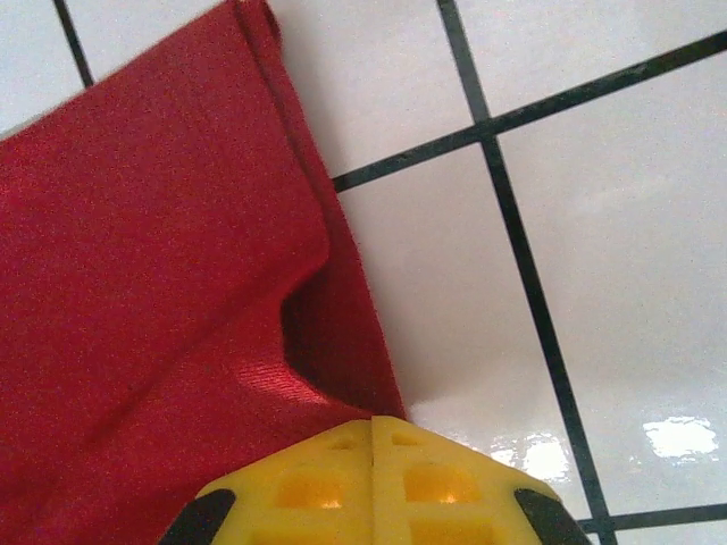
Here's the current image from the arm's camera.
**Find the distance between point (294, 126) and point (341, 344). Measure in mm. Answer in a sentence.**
My estimate is 53 millimetres.

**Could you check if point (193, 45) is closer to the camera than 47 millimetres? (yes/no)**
no

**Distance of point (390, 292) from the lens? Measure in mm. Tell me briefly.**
115 millimetres from the camera.

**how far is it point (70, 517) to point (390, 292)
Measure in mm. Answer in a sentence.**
My estimate is 120 millimetres.

